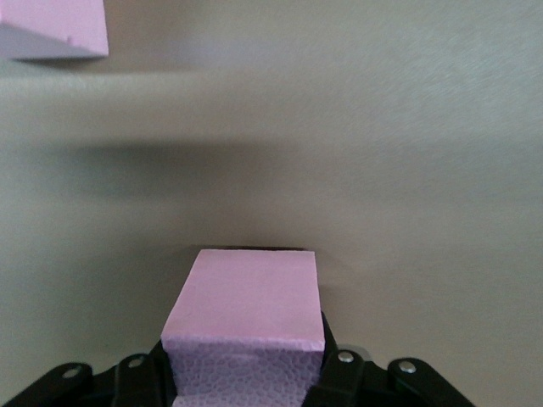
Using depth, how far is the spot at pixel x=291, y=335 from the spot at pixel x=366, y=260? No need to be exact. 9 centimetres
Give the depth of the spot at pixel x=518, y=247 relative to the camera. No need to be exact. 17 centimetres
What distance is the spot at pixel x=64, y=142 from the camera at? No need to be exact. 18 centimetres
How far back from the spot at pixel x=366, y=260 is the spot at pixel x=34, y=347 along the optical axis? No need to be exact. 4 centimetres
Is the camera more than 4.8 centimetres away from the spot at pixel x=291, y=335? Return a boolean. true
